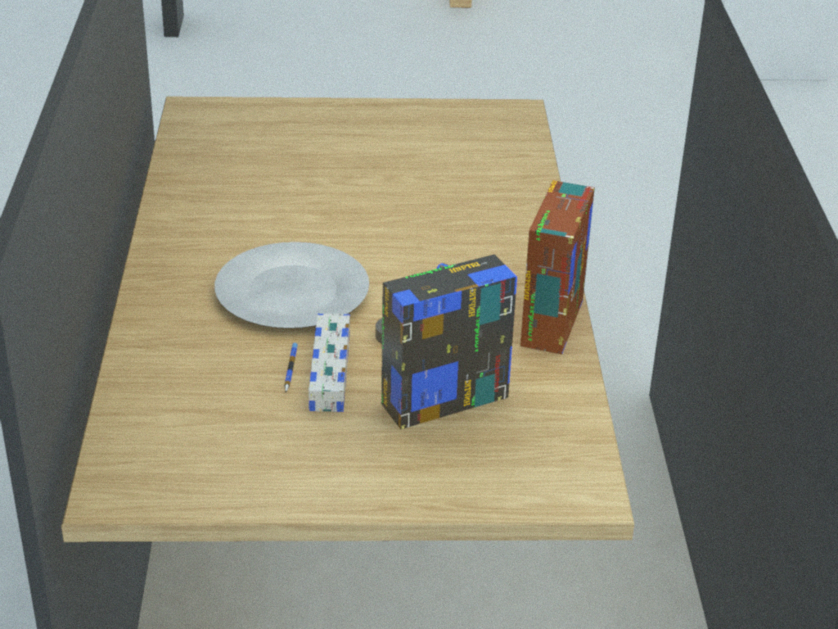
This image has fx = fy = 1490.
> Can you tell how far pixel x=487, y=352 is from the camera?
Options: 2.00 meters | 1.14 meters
2.00 meters
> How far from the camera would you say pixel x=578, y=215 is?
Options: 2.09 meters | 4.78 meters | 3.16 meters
2.09 meters
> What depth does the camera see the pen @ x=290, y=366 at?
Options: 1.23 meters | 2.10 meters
2.10 meters
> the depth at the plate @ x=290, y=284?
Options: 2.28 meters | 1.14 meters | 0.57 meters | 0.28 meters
2.28 meters
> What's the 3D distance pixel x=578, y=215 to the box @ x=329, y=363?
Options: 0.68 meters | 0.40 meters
0.40 meters
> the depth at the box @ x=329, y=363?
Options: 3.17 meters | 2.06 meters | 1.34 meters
2.06 meters
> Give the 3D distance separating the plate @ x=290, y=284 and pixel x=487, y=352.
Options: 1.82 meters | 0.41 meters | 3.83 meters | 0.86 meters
0.41 meters
